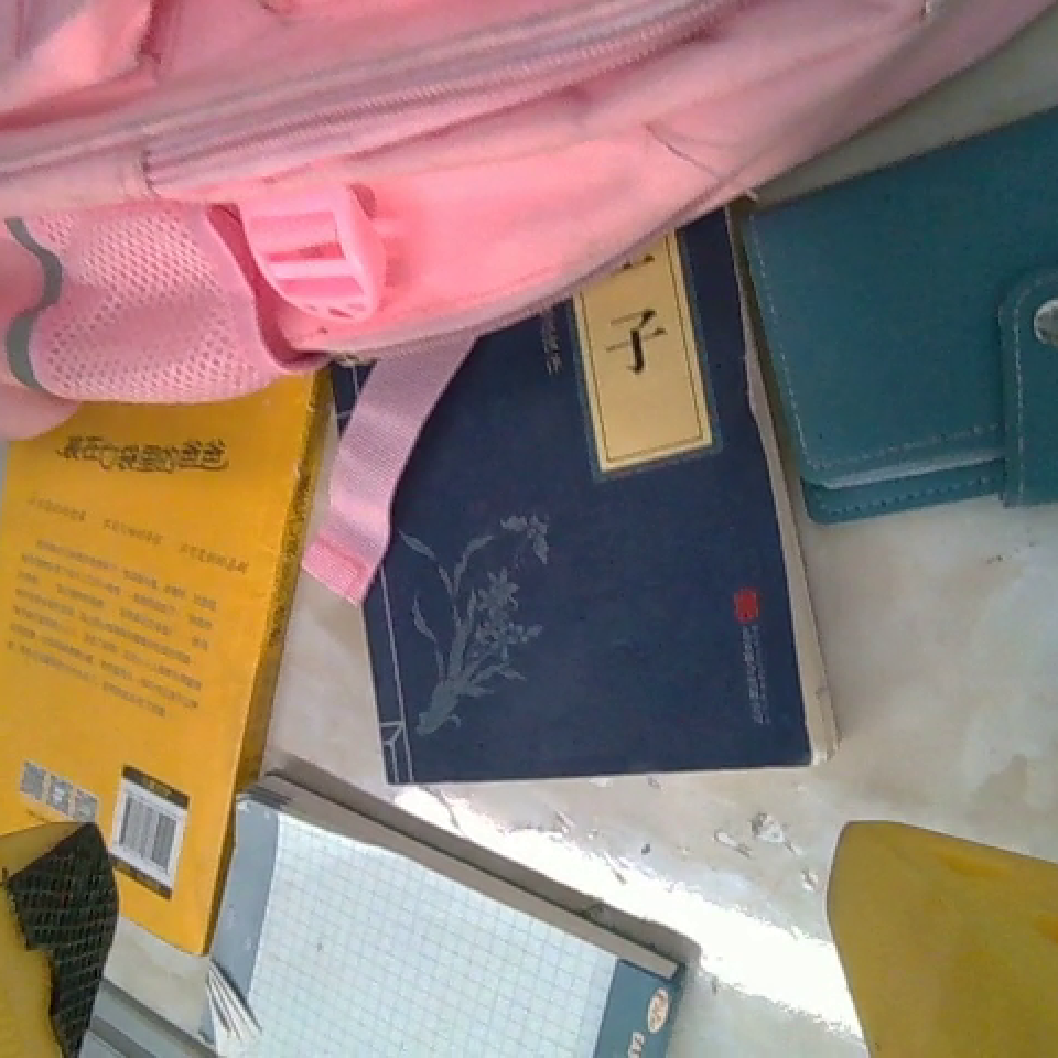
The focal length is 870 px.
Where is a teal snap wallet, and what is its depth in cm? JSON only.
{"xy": [962, 353], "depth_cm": 18.9}
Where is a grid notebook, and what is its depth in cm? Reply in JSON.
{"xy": [422, 948], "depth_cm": 25.7}
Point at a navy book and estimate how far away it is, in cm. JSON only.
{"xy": [587, 574], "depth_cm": 22.8}
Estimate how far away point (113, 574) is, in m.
0.318
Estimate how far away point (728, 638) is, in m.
0.206
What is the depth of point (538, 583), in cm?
23.5
